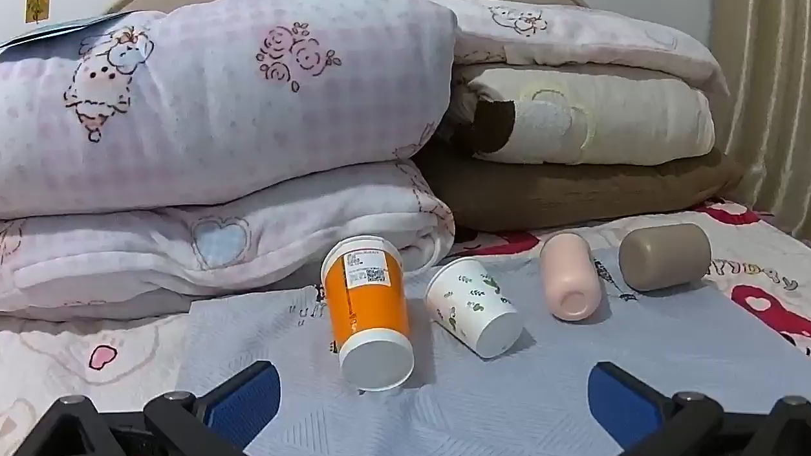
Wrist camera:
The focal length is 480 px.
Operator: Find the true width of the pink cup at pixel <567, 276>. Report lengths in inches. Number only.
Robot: 2.3
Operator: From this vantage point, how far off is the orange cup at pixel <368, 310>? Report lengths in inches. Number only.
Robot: 15.5
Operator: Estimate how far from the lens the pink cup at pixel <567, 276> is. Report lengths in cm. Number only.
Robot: 48.4
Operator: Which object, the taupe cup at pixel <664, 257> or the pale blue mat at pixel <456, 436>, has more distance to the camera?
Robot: taupe cup
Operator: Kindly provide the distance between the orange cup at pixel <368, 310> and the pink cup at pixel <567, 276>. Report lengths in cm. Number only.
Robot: 21.4
